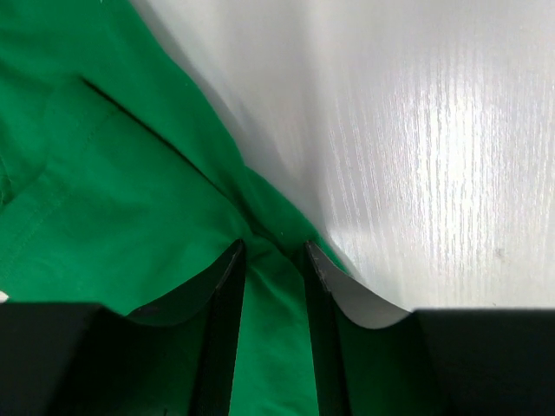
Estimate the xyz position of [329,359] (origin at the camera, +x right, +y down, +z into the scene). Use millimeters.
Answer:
(11, 32, 72)

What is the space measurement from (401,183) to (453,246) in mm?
39

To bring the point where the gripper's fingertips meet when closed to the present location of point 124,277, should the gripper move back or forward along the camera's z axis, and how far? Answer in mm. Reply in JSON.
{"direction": "forward", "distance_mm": 21}

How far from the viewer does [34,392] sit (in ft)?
0.095

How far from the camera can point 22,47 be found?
0.473 feet

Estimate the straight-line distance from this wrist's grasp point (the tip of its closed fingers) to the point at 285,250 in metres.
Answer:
0.013

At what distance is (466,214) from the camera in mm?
148

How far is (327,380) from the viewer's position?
0.076 metres

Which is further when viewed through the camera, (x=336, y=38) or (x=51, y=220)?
(x=51, y=220)

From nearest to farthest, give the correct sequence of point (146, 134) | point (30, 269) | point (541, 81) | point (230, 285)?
point (230, 285)
point (541, 81)
point (146, 134)
point (30, 269)

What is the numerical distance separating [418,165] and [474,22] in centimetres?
5.5

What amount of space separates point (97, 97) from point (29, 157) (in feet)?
0.161

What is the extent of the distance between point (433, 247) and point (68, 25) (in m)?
0.185

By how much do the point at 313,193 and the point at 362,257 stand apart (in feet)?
0.132

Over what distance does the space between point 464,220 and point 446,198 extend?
0.044 feet

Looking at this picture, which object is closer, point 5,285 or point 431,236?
point 431,236

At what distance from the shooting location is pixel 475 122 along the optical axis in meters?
0.134

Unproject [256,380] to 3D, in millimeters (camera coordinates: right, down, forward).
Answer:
(-12, 92, 179)

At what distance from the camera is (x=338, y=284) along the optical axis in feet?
0.314

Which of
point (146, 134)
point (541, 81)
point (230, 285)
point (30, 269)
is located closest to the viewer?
point (230, 285)

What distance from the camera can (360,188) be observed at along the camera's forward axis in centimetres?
15.2

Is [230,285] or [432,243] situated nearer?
[230,285]

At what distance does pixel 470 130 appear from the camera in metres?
0.135

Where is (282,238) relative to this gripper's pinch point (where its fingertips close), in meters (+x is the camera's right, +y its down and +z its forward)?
(0.004, -0.003, 0.009)

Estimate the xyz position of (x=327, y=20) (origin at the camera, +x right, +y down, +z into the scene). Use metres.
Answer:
(0.019, -0.072, 0.130)

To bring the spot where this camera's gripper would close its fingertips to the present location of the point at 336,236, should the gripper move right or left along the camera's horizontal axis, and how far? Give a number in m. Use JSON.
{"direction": "right", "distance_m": 0.031}

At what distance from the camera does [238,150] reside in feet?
0.499
